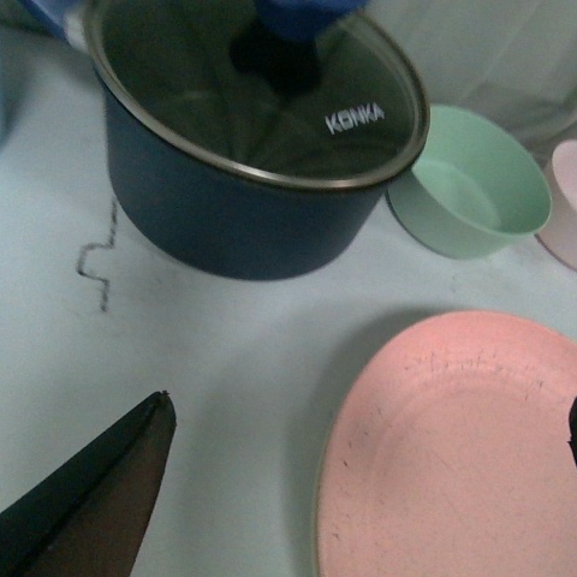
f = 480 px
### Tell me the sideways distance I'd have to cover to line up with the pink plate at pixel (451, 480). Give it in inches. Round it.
right by 2 inches

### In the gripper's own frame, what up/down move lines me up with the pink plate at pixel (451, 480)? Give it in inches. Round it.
down by 5 inches

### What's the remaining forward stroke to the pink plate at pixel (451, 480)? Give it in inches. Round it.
3 inches

